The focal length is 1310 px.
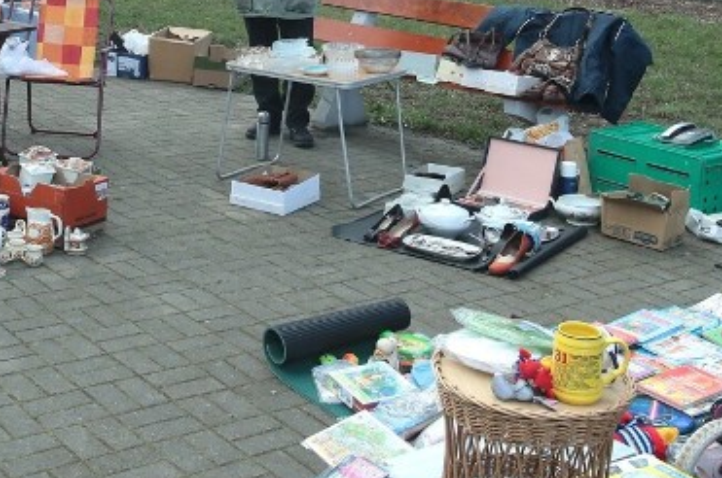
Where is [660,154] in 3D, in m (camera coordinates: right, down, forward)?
(1.56, -0.45, 6.95)

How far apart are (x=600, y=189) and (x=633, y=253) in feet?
2.74

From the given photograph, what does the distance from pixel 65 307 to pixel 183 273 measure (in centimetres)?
66

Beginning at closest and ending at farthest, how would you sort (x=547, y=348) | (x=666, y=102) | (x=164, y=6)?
(x=547, y=348), (x=666, y=102), (x=164, y=6)

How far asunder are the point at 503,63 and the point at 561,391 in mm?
4851

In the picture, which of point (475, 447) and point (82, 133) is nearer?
point (475, 447)

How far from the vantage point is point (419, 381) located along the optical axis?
4.56 m

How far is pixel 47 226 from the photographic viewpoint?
601 cm

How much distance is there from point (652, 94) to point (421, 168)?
3.42 metres

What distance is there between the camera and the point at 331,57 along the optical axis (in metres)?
7.06

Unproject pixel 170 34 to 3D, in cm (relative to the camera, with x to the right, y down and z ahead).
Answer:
(-155, -166, 1051)

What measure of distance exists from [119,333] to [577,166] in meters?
3.09

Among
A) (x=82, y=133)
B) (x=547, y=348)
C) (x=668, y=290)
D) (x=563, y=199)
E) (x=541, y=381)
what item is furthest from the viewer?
(x=82, y=133)

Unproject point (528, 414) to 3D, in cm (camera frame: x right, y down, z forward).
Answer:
(38, 40, 306)

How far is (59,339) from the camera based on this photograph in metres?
5.02

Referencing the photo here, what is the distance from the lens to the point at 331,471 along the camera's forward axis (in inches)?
151

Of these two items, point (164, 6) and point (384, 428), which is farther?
point (164, 6)

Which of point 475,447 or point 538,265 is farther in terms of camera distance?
point 538,265

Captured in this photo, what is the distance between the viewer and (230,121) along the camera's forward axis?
29.9 ft

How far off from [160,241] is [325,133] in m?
2.63

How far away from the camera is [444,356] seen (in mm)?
3376

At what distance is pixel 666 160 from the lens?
6.94 m

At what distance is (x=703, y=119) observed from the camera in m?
9.58
